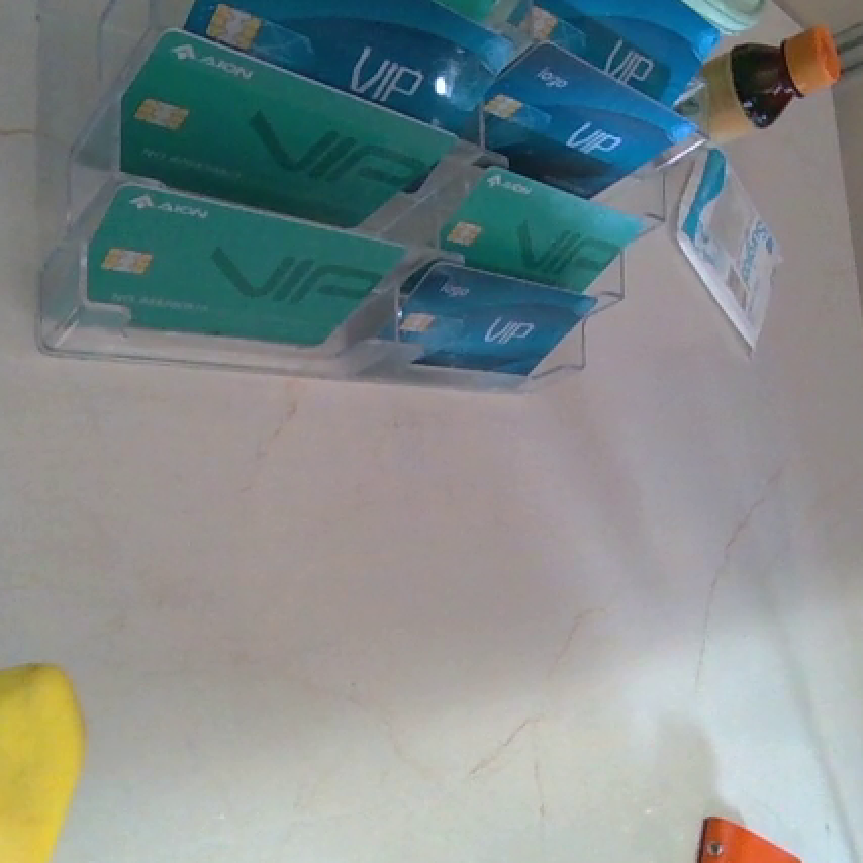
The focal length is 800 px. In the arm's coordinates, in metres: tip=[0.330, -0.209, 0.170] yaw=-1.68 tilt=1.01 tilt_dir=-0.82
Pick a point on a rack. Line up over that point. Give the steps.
Rack: at (63, 318)
Where the gripper would land: (39, 655)
Offset right in the picture ≈ -0.008 m (measured parallel to the ground, though from here the point appears right of the landing spot)
Offset up in the picture ≈ 0.085 m
Picture right, in the arm's axes = (cos(yaw), sin(yaw)) = (cos(-1.68), sin(-1.68)) = (-0.109, -0.994)
Picture up, in the arm's axes = (-sin(yaw), cos(yaw)) = (0.994, -0.109)
Move = offset right · picture right + offset up · picture up = -0.008 · (-0.109, -0.994) + 0.085 · (0.994, -0.109) = (0.085, -0.001) m
Goal = tip + move = (0.330, -0.209) + (0.085, -0.001) = (0.415, -0.210) m
Distance to move = √(0.085² + (-0.001)²) = 0.085 m
Lined up before moving (within 0.02 m)? 0.085 ≥ 0.02, so no
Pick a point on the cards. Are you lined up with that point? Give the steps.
Cards: at (279, 136)
Where the gripper would land: (39, 655)
Offset right in the picture ≈ 0.024 m
Offset up in the picture ≈ 0.129 m
Picture right, in the arm's axes = (cos(yaw), sin(yaw)) = (cos(-1.68), sin(-1.68)) = (-0.109, -0.994)
Picture up, in the arm's axes = (-sin(yaw), cos(yaw)) = (0.994, -0.109)
Move = offset right · picture right + offset up · picture up = 0.024 · (-0.109, -0.994) + 0.129 · (0.994, -0.109) = (0.126, -0.038) m
Goal = tip + move = (0.330, -0.209) + (0.126, -0.038) = (0.456, -0.247) m
Distance to move = √(0.126² + (-0.038)²) = 0.132 m
Lined up (within 0.02 m)? 0.132 ≥ 0.02, so no
